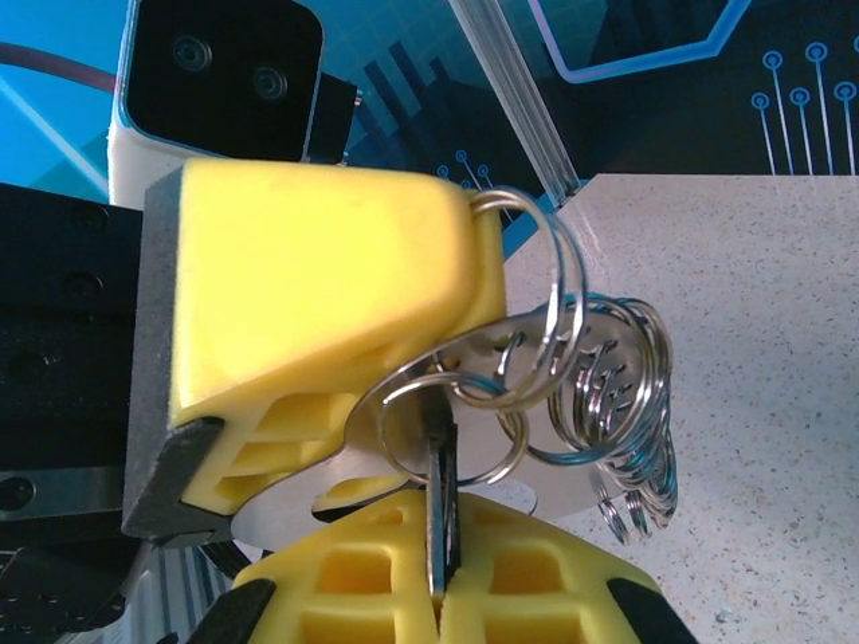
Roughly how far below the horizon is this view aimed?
30 deg
